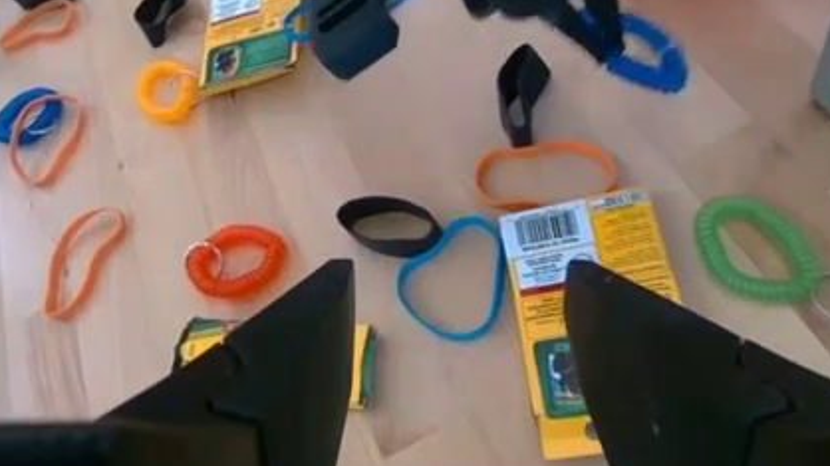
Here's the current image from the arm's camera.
**Question:** If a plate must go to the right of both the orange coil seen at (241, 234) and the green coil seen at (725, 209) in the image, which one must it go beside, the orange coil seen at (241, 234) or the green coil seen at (725, 209)?
a. the orange coil
b. the green coil
**Answer:** b

**Question:** Which side of the green coil seen at (725, 209), right or left in the image, would need padding to protect it from a sideways knock against the orange coil seen at (241, 234)?
a. right
b. left
**Answer:** b

